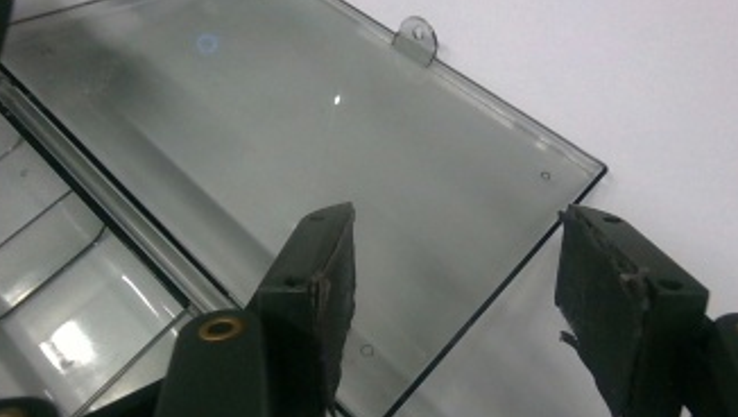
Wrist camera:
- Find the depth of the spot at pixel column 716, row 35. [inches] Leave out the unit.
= 7.6
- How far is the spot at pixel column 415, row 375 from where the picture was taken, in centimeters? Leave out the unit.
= 14.8
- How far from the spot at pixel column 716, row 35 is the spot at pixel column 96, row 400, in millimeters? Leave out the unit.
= 264
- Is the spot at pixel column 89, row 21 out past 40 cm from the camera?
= No
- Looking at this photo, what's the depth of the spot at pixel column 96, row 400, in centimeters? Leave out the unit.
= 15.3
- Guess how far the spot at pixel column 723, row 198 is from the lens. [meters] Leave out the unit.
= 0.162
